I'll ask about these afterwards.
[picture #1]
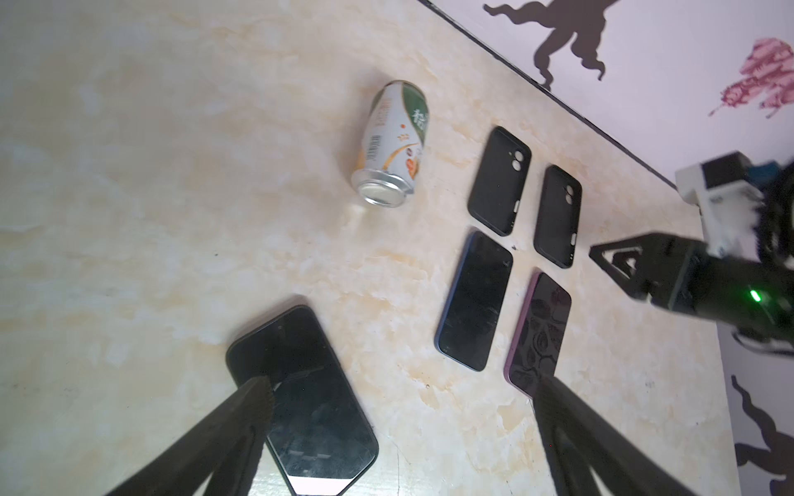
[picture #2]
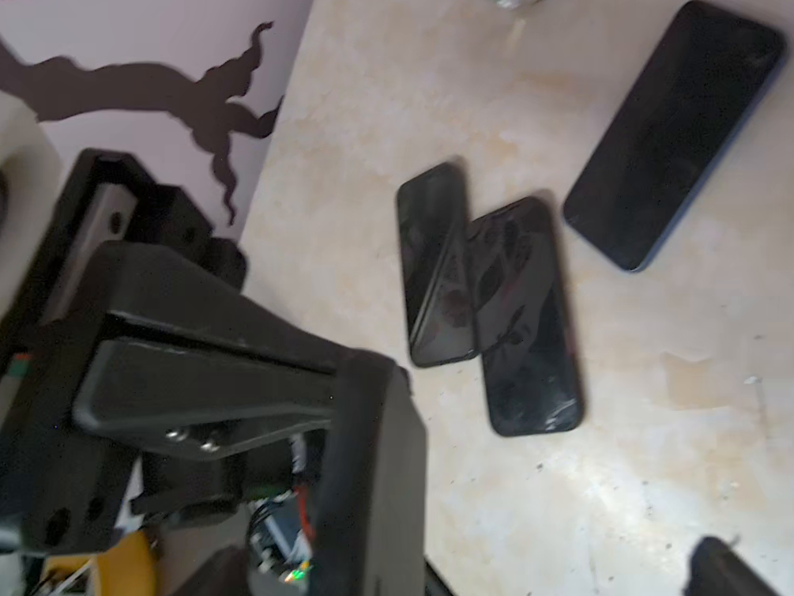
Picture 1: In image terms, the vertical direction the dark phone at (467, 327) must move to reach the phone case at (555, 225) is up.
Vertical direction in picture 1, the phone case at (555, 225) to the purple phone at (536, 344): down.
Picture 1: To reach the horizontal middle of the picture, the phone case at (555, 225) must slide left.
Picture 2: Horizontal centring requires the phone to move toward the left.
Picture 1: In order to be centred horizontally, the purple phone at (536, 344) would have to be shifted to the left.
